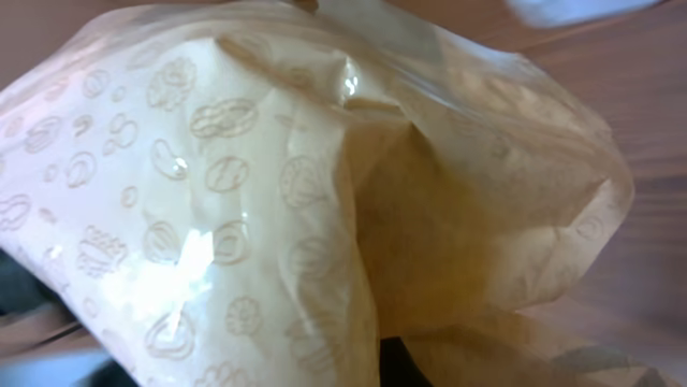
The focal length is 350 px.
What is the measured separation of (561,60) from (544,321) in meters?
0.219

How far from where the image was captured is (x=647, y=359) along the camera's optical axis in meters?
0.234

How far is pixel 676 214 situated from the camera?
0.226 metres

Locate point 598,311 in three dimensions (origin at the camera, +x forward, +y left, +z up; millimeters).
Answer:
(258, -193, -89)

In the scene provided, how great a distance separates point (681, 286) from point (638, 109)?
122 mm

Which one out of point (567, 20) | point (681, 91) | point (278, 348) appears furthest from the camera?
point (567, 20)

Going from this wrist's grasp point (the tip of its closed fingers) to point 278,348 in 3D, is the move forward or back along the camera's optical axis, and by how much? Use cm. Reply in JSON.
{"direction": "back", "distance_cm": 4.3}

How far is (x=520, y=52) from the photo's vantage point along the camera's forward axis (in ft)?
1.047

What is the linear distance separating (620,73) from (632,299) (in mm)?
163

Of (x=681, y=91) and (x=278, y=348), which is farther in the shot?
(x=681, y=91)

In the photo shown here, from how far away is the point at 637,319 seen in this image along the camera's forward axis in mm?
240

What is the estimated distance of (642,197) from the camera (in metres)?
0.241

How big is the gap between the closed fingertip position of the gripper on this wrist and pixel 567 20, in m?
0.313

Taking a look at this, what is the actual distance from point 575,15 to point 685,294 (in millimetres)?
212

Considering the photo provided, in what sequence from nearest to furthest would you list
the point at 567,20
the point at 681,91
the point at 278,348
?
the point at 278,348
the point at 681,91
the point at 567,20

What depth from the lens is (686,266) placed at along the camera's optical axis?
0.221 m

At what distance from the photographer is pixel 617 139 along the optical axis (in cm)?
25.4

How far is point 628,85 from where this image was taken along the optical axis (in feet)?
0.824

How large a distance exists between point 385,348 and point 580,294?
274 mm

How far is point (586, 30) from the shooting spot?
27.5cm

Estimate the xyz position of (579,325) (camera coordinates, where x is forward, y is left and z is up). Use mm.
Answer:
(268, -186, -104)

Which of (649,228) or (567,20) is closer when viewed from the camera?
(649,228)

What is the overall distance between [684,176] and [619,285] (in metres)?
0.084

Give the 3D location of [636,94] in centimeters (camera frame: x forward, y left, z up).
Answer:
(24.7, -21.2, 7.0)

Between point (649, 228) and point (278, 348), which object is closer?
point (278, 348)

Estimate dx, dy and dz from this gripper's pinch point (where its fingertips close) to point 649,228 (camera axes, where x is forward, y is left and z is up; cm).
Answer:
(14.2, -21.3, 1.0)
